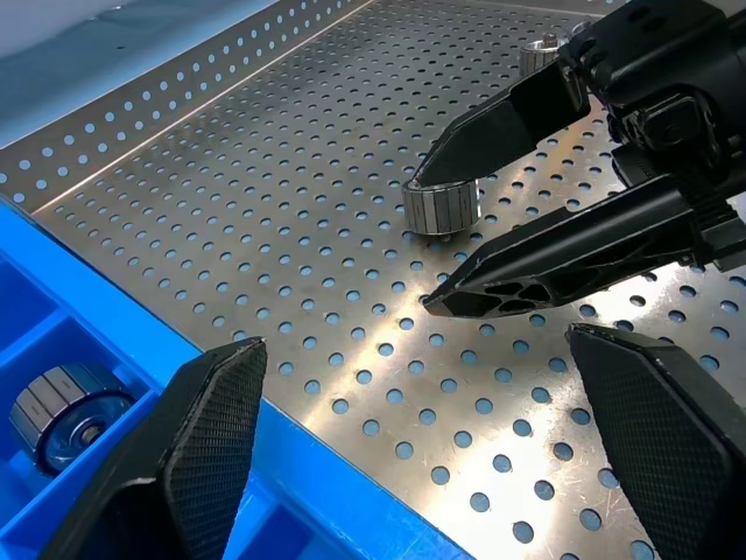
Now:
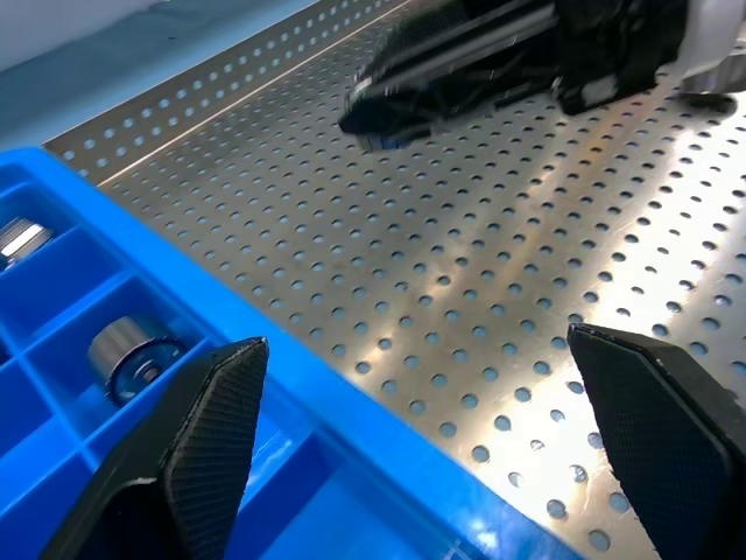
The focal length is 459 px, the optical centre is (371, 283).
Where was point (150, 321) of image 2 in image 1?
[87, 371]
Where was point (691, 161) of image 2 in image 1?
hidden
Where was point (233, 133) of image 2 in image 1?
[188, 146]
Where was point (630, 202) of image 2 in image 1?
hidden
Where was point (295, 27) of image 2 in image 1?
[253, 30]
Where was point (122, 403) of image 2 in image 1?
[58, 469]
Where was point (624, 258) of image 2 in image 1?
hidden
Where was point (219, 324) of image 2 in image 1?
[163, 378]
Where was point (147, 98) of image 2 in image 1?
[89, 112]
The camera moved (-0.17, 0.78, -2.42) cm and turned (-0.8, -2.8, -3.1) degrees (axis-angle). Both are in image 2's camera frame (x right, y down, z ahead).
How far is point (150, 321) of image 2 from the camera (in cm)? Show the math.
In image 1: (87, 371)
Lens distortion: small
Corrected for the turn = (87, 371) rotated by (0.8, 2.8, 3.1) degrees = (114, 348)
Shift in x = 114 - 150 = -36 px
Pixels from centre = 114 - 371 = -257 px
Depth = (focal length × move right - pixels from centre × move ahead) / shift = (459 × (-0.17) - (-257) × (-2.42)) / (-36) = (-78.03 - 621.94) / (-36) = -699.97 / (-36) = 19.4 cm
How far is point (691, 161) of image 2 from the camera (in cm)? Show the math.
In image 1: hidden, so can't triangulate
Depth ≈ 26.2 cm
